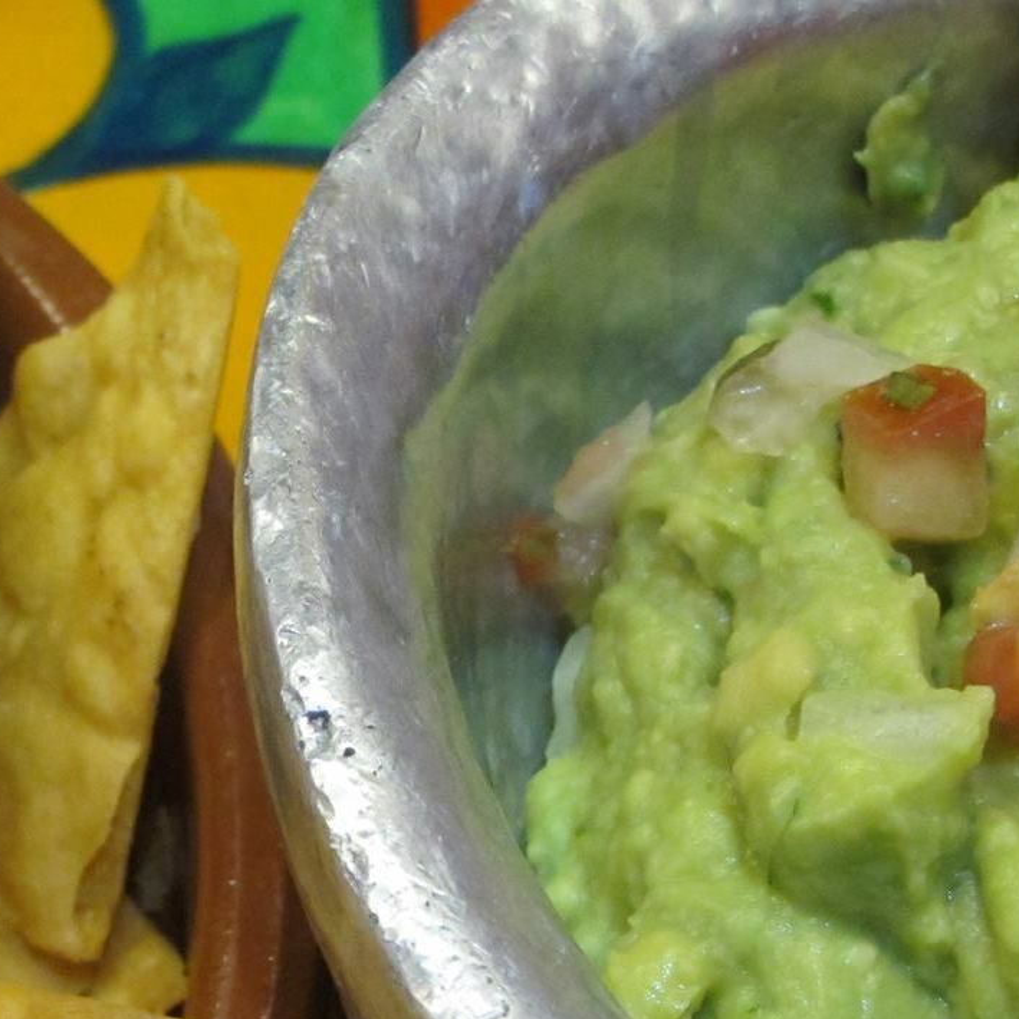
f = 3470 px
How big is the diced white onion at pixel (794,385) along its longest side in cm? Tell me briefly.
Approximately 1.4 centimetres.

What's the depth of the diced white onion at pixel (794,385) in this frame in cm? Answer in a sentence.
I'd estimate 25.3 centimetres.

